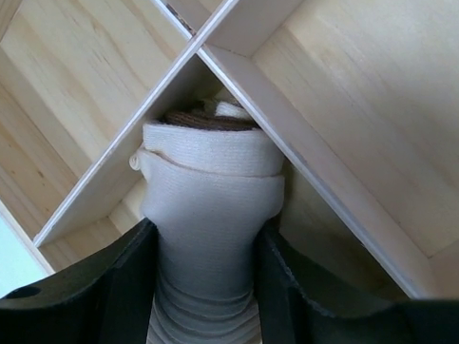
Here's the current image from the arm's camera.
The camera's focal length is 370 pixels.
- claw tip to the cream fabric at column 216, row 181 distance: 2.9cm
